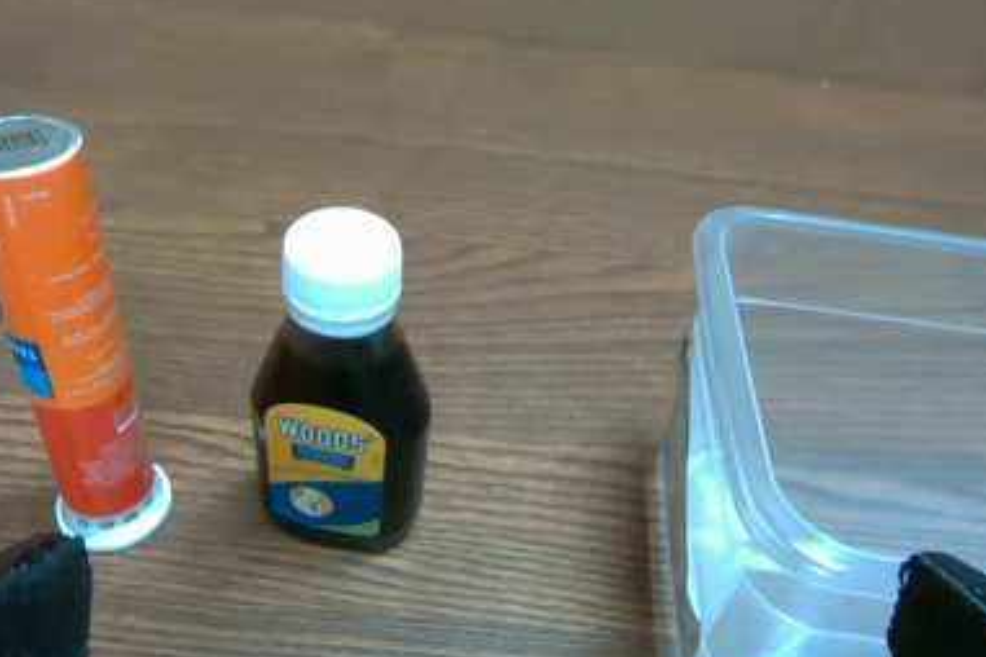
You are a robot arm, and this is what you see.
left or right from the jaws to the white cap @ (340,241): left
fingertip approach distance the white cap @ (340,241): 12.1 centimeters
